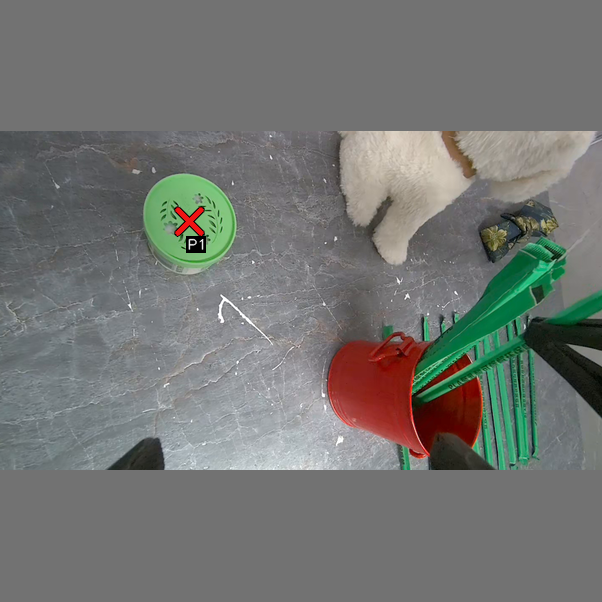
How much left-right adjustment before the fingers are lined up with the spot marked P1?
8.3 cm to the left
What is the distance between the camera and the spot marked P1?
21.6 cm
